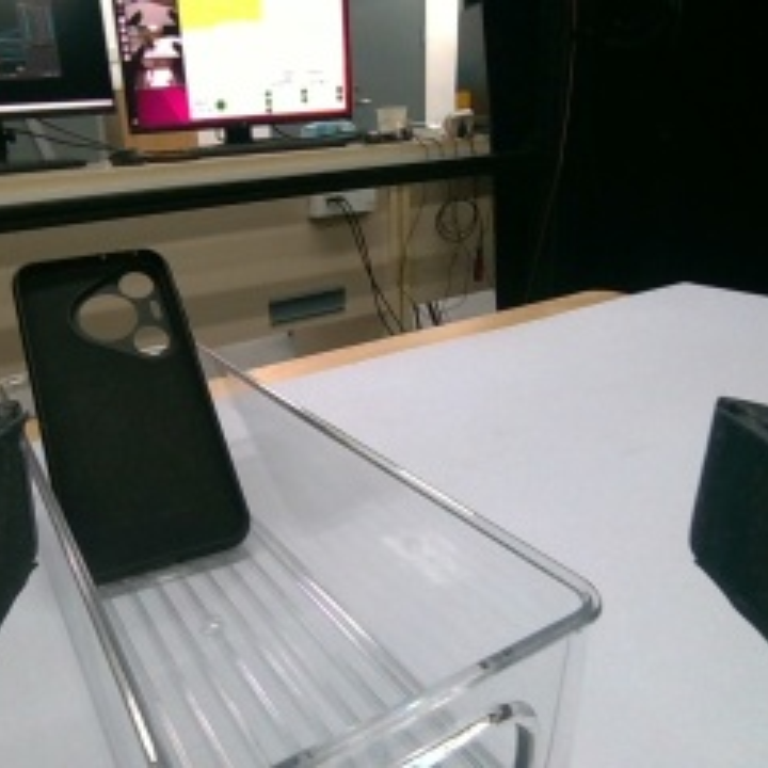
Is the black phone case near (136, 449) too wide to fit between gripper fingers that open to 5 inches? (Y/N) N.
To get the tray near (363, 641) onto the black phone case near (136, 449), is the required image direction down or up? Up.
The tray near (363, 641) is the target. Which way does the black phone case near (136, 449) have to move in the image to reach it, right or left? Right.
